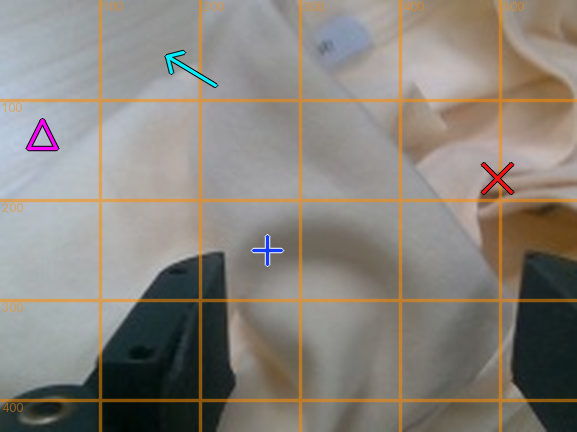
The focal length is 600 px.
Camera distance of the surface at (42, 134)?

~217 mm

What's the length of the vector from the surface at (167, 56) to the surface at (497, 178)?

~151 mm

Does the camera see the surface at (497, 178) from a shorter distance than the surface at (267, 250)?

No

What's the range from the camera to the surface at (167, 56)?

~254 mm

